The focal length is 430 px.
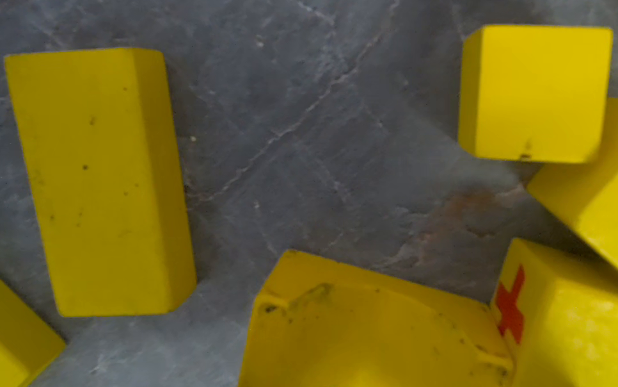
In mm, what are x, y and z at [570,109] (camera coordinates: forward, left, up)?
(77, -51, 15)

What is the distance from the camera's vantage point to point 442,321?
10.2 cm

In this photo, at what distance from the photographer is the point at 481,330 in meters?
0.101

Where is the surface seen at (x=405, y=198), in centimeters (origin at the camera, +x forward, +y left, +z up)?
(11.3, -2.7, -0.1)

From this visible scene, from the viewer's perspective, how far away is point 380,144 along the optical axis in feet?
0.365

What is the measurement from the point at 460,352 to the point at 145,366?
3.73 inches

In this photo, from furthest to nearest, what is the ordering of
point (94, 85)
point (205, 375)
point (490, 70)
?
point (205, 375) → point (94, 85) → point (490, 70)

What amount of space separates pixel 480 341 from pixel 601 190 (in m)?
0.042

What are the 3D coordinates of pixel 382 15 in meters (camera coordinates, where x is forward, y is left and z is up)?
(0.104, -0.019, 0.041)

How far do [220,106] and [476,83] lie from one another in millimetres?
66

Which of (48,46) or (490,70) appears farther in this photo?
(48,46)

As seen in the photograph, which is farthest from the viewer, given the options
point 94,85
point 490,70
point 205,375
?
point 205,375

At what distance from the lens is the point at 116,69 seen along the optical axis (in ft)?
0.340

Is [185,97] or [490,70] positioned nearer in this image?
[490,70]

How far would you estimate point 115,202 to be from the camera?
0.365 feet

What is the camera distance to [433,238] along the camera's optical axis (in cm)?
11.4

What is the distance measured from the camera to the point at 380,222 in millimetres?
116

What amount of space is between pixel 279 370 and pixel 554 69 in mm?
86

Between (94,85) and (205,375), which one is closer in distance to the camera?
(94,85)

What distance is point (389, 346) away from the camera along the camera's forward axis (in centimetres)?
11.2

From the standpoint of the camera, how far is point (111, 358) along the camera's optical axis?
0.465ft

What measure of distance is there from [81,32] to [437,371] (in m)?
0.120

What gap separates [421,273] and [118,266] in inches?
3.06
